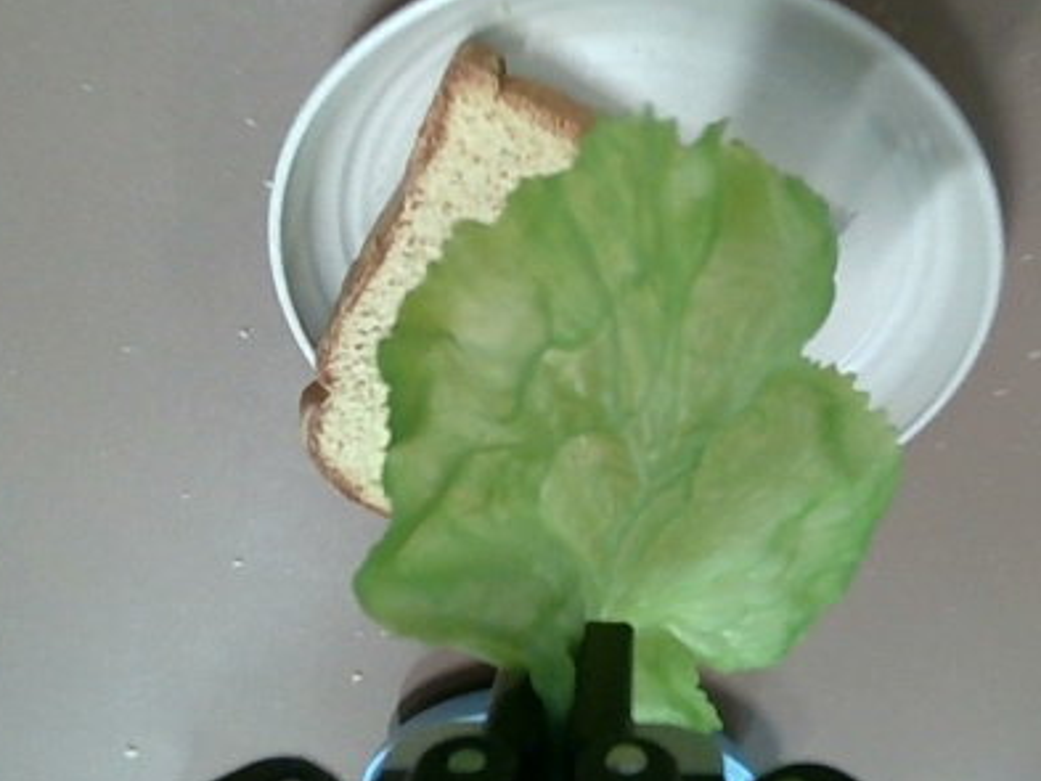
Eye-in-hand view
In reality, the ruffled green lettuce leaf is 8.5cm wide.
